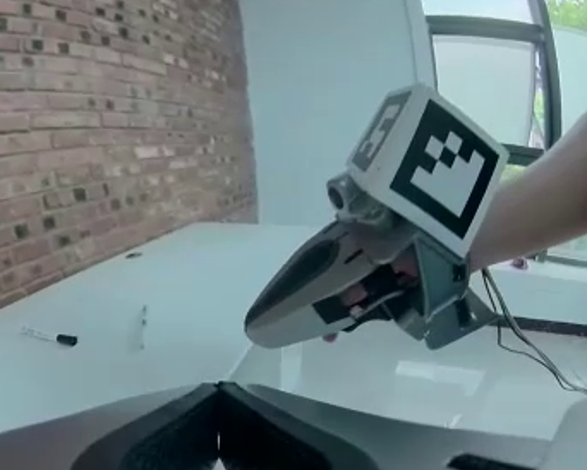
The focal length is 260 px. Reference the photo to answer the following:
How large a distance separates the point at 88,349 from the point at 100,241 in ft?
1.711

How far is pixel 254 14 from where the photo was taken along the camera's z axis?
5.150ft

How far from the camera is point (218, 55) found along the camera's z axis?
4.424ft

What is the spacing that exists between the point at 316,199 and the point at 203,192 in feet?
2.774

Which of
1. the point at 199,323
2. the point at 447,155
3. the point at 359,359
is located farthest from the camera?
the point at 359,359

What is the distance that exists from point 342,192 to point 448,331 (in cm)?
12.9

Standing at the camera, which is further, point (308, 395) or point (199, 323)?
point (308, 395)

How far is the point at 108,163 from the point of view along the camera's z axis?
729mm

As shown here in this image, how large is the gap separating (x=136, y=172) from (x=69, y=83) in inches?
15.69

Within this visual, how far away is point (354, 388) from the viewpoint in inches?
46.90

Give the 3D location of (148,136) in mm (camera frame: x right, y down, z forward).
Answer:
(-558, -411, 898)

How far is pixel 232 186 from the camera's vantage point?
5.180ft

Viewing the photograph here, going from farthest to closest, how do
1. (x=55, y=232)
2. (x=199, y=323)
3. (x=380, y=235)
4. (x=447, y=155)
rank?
(x=55, y=232)
(x=199, y=323)
(x=380, y=235)
(x=447, y=155)

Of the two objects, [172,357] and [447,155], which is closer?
[447,155]

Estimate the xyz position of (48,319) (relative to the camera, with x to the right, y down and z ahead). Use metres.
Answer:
(-0.506, 0.181, 0.373)

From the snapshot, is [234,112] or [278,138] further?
[278,138]

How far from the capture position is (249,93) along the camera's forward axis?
1749 millimetres

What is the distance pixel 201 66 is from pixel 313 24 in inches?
33.74

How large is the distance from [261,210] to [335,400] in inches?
53.98

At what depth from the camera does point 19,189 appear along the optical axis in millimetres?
442

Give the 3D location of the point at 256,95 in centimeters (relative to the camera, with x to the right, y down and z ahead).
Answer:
(-22.3, -100.3, 174.4)

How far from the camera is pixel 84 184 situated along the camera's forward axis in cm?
64.5

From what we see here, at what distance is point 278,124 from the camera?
1772 millimetres
